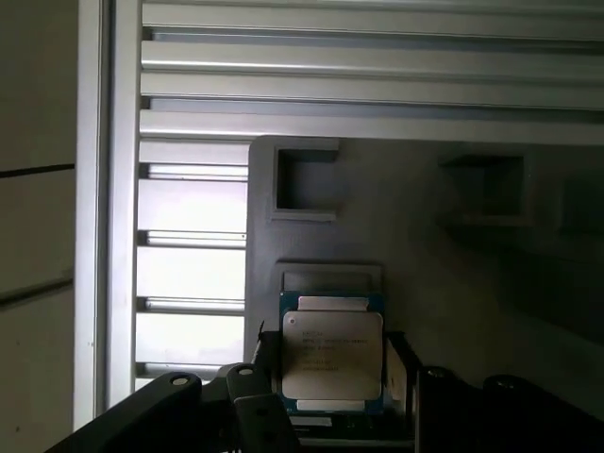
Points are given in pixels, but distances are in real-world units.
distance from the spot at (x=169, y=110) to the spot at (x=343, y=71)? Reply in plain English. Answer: ~105 millimeters
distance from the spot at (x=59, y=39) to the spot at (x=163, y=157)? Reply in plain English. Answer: ~1123 millimeters
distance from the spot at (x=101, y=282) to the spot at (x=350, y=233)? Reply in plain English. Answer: ~150 millimeters
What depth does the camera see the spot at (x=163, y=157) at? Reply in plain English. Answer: 218 millimeters.
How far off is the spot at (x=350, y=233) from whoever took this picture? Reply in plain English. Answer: The spot at (x=350, y=233) sits about 212 millimeters away.
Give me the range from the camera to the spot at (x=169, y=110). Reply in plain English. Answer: Roughly 217 millimeters from the viewpoint.
